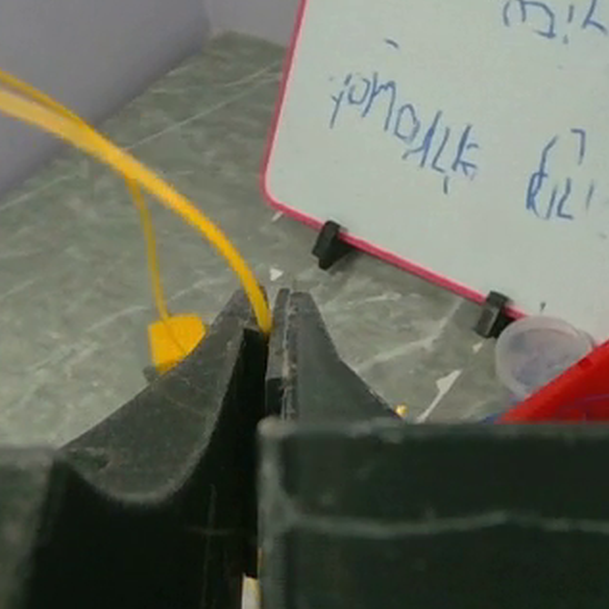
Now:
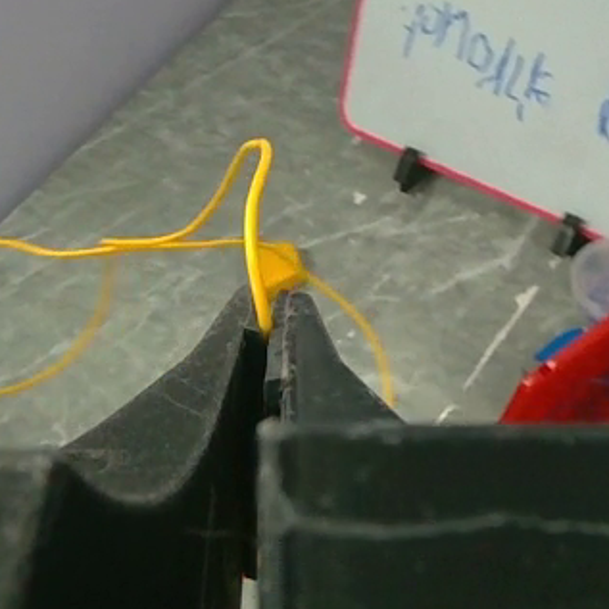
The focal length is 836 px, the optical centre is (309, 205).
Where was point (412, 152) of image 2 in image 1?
[333, 226]
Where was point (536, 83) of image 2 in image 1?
[463, 155]
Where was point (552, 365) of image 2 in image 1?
hidden
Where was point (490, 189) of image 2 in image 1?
[413, 266]
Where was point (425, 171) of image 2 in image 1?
[346, 248]
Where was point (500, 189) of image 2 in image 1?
[423, 266]
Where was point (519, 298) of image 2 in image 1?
[440, 382]
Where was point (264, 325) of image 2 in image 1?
on the gripper
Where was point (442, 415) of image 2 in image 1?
hidden
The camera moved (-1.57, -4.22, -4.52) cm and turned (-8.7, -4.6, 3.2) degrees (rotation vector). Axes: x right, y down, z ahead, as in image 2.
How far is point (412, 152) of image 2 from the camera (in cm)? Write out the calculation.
Match in image 1: (333, 226)
Lens distortion: small
Without the rotation = (333, 226) rotated by (8.7, 4.6, -3.2) degrees = (399, 95)
Parallax in y = 95 − 152 = -57 px
Pixels from centre = 95 − 205 = -110 px
Depth = (focal length × move down − pixels from centre × move ahead) / parallax = (836 × (-4.22) − (-110) × (-4.52)) / (-57) = (-3527.92 − 497.2) / (-57) = -4025.12 / (-57) = 70.6 cm
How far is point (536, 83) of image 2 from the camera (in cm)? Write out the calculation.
Match in image 1: (463, 155)
Lens distortion: small
Without the rotation = (463, 155) rotated by (8.7, 4.6, -3.2) degrees = (531, 12)
Parallax in y = 12 − 83 = -71 px
Pixels from centre = 12 − 205 = -193 px
Depth = (focal length × move down − pixels from centre × move ahead) / parallax = (836 × (-4.22) − (-193) × (-4.52)) / (-71) = (-3527.92 − 872.36) / (-71) = -4400.28 / (-71) = 62.0 cm
